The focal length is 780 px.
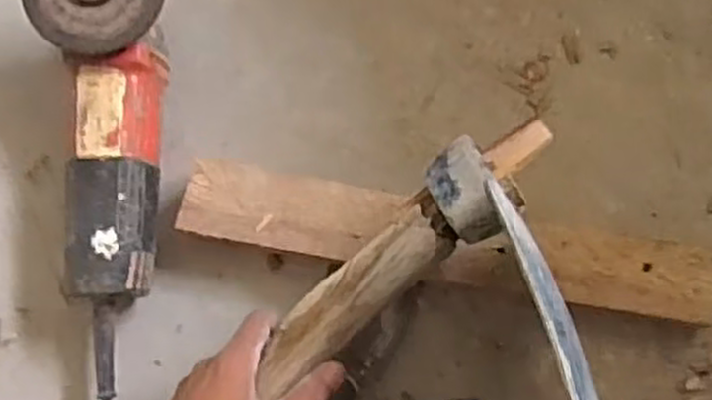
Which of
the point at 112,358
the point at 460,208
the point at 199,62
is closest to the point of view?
the point at 460,208

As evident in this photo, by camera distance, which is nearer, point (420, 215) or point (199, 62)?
point (420, 215)

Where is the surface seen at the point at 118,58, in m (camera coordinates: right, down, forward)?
(-0.168, -0.101, 0.606)

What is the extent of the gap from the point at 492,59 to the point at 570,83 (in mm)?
68

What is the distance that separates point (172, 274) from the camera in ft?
2.106

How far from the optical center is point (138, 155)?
612 millimetres

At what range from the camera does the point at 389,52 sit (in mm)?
661

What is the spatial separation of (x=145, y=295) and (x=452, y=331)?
23.5 cm

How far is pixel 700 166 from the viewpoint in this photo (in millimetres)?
609

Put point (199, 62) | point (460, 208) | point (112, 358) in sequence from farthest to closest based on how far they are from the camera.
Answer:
point (199, 62)
point (112, 358)
point (460, 208)

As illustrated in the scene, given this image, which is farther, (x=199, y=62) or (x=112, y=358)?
(x=199, y=62)

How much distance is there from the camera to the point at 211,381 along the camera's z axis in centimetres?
49.3

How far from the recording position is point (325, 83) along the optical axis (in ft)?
2.178

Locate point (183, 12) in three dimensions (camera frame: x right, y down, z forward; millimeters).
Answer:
(-137, -153, 682)

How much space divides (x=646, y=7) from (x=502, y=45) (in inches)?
5.06

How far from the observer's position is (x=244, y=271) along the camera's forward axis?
63.7cm

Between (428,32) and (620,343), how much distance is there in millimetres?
303

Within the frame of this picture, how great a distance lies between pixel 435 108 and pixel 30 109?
1.055ft

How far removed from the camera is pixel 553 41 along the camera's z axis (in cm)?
64.2

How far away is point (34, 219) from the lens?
2.189 feet

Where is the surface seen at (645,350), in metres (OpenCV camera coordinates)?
(0.231, 0.120, 0.589)

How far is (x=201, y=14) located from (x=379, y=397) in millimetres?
347
